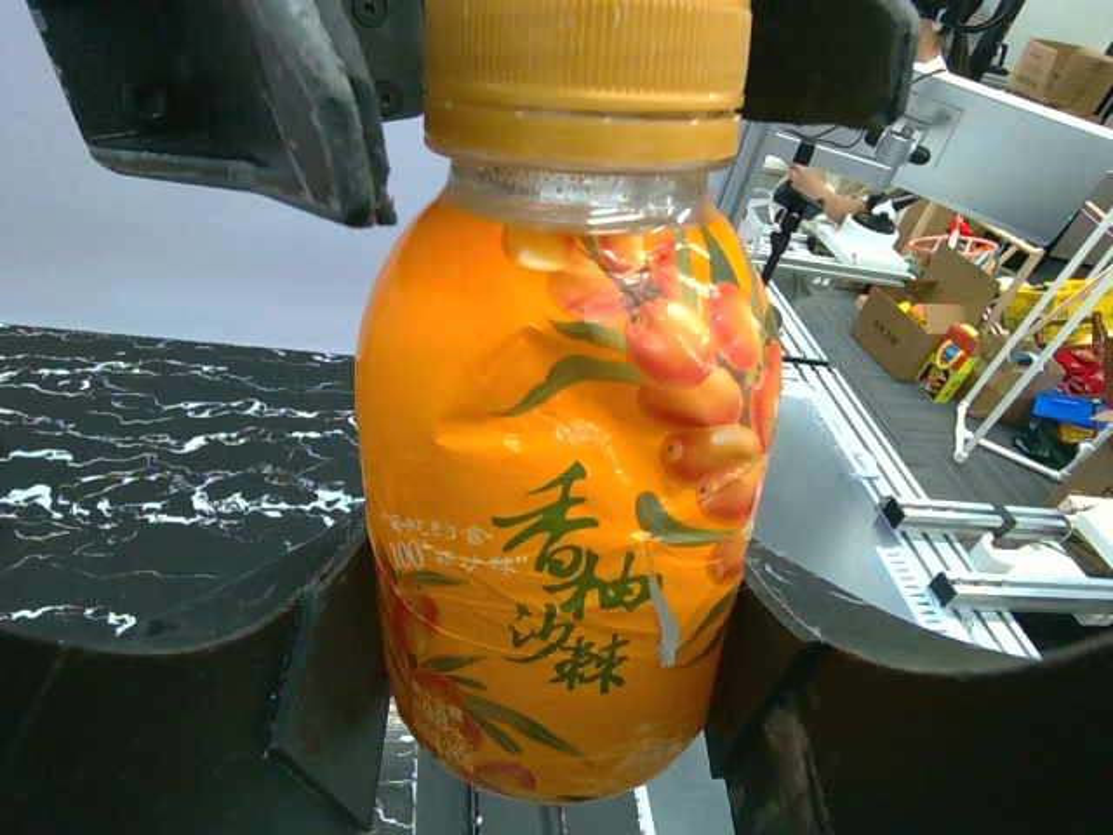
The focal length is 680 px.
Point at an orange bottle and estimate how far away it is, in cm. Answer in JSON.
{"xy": [569, 364], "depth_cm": 7.8}
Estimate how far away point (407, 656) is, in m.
0.103
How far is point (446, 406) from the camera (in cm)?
8.1
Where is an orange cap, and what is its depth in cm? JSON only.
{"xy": [543, 82], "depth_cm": 7.1}
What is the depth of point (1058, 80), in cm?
333.7
